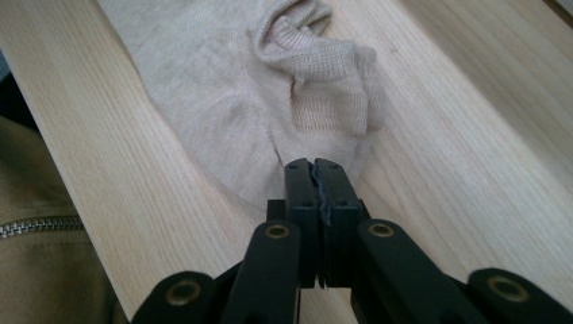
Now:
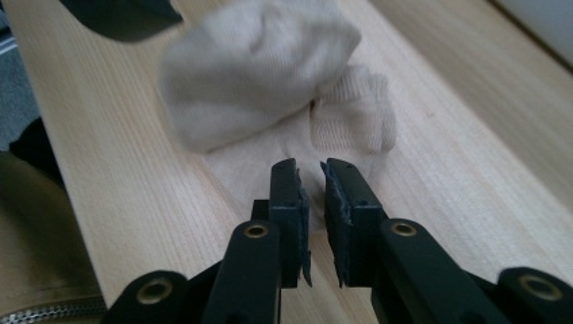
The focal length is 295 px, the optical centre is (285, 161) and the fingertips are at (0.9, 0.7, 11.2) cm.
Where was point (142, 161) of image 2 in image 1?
[114, 112]
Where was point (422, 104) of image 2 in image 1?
[386, 40]
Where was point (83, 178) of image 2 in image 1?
[58, 131]
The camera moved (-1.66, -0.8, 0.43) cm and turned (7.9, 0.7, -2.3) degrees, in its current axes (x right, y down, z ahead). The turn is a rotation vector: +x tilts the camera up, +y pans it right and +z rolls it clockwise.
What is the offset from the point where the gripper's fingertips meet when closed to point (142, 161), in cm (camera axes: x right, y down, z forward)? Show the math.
Match in image 1: (114, 112)
Lens distortion: small
Without the rotation = (114, 112) rotated by (-7.9, -0.7, 2.3) degrees = (113, 146)
Parallax in x = 113 - 142 = -29 px
Pixels from centre = 113 - 285 = -172 px
Depth = (focal length * move right - pixels from centre * move ahead) / parallax = (295 * (-1.66) - (-172) * 0.43) / (-29) = (-489.7 - (-73.96)) / (-29) = -415.74 / (-29) = 14.3 cm
Right of the camera = (x - centre x) * depth / focal length = (142 - 285) * 14.3 / 295 = -6.9 cm
Down from the camera = (y - centre y) * depth / focal length = (161 - 161) * 14.3 / 295 = 0.0 cm
From the fingertips = (right, down, depth) - fingertips = (-6.9, 0.0, 14.3) - (0.9, 0.7, 11.2) = (-7.8, -0.7, 3.1) cm
Would closing now pinch that exact spot? no
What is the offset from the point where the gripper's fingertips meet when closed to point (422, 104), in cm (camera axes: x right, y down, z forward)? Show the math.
Match in image 1: (386, 40)
Lens distortion: small
Without the rotation = (386, 40) rotated by (-7.9, -0.7, 2.3) degrees = (381, 89)
Parallax in x = 381 - 422 = -41 px
Pixels from centre = 381 - 285 = 96 px
Depth = (focal length * move right - pixels from centre * move ahead) / parallax = (295 * (-1.66) - 96 * 0.43) / (-41) = (-489.7 - 41.28) / (-41) = -530.98 / (-41) = 13.0 cm
Right of the camera = (x - centre x) * depth / focal length = (422 - 285) * 13.0 / 295 = 6.0 cm
Down from the camera = (y - centre y) * depth / focal length = (104 - 161) * 13.0 / 295 = -2.5 cm
From the fingertips = (right, down, depth) - fingertips = (6.0, -2.5, 13.0) - (0.9, 0.7, 11.2) = (5.1, -3.2, 1.8) cm
Would closing now pinch that exact spot? no
